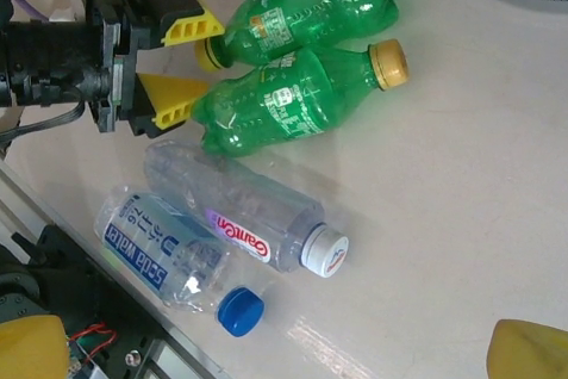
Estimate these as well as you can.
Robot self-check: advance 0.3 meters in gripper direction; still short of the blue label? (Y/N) N.
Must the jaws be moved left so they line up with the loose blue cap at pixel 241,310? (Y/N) Y.
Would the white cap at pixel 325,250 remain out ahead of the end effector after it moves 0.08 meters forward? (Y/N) Y.
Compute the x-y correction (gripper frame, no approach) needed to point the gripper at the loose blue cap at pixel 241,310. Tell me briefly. Move the gripper 0.025 meters left and 0.161 meters down.
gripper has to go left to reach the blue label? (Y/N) Y.
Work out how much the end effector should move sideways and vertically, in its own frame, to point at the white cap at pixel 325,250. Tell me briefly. The gripper should go 0.032 meters right and 0.107 meters down.
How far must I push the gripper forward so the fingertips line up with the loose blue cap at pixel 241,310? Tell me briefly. Close to 0.181 meters.
